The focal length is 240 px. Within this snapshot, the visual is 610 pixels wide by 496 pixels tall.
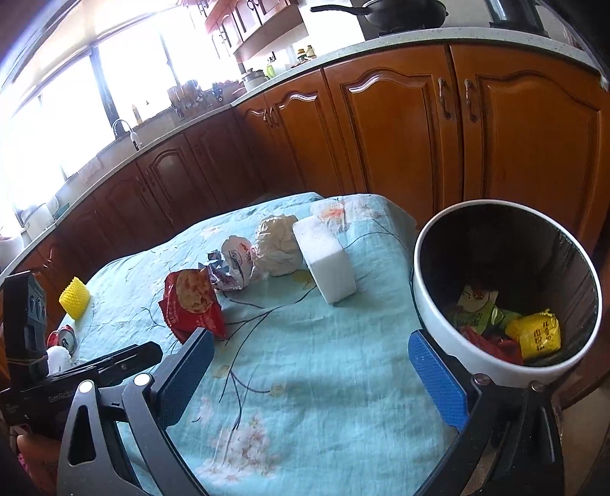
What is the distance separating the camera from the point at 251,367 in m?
0.17

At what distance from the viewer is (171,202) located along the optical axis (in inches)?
48.45

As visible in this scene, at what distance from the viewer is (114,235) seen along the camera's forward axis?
3.467ft

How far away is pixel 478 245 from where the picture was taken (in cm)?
21.6

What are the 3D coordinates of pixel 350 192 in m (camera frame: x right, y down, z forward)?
(0.168, -0.278, 0.916)

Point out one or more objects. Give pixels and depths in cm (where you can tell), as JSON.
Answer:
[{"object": "yellow packet", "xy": [538, 334]}, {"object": "white-rimmed trash bin", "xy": [434, 305]}, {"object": "crushed can", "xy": [62, 338]}, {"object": "pale crumpled wad", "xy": [277, 246], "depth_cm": 21.6}]

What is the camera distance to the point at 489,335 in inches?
7.26

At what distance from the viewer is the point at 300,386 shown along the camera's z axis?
0.473 ft

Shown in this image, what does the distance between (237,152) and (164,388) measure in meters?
1.53

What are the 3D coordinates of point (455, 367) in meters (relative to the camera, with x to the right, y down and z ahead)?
(0.055, 0.040, 0.069)

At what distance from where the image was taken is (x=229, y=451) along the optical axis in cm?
11.5

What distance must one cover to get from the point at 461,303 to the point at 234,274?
0.831ft

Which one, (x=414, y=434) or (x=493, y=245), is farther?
(x=493, y=245)

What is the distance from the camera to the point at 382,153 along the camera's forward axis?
2.188 feet

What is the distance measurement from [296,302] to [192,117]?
177.0 centimetres

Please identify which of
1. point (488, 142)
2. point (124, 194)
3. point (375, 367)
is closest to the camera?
point (375, 367)

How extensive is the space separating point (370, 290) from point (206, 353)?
0.13m

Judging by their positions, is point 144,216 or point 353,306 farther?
point 144,216
